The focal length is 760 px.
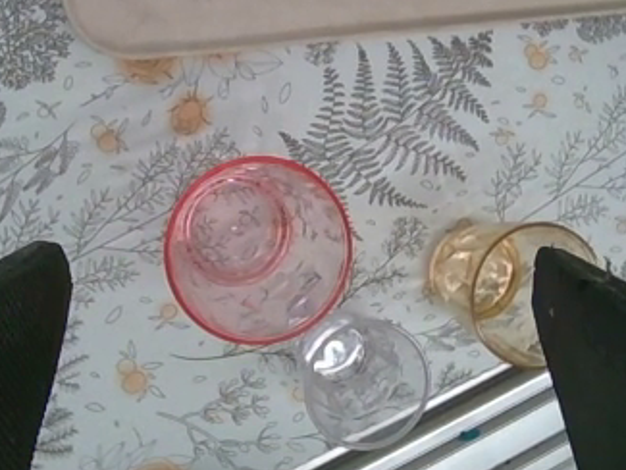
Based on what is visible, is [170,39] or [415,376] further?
[415,376]

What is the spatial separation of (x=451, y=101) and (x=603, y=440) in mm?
343

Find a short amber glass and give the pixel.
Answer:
[509,291]

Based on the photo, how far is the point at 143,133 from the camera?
40.3 centimetres

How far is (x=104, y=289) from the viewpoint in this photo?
0.409 m

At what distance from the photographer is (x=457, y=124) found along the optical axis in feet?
1.457

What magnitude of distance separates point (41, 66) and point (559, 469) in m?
0.390

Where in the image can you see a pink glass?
[257,249]

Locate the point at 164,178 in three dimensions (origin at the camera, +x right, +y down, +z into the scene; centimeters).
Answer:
(-8.1, -3.1, 40.9)

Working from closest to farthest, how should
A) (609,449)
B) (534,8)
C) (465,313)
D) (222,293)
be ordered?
(609,449) → (465,313) → (222,293) → (534,8)

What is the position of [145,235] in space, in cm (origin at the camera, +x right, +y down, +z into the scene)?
(-9.1, 0.0, 41.0)

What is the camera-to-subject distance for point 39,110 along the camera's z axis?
0.390 meters

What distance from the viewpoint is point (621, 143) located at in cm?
47.1

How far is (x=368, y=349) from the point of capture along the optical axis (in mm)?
444

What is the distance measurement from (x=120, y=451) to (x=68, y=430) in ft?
0.100

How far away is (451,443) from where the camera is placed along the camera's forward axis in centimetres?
46.8

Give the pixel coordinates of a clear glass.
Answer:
(361, 380)

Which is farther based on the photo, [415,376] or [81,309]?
[415,376]

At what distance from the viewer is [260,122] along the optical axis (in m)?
0.417

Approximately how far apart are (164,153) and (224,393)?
13.9 cm
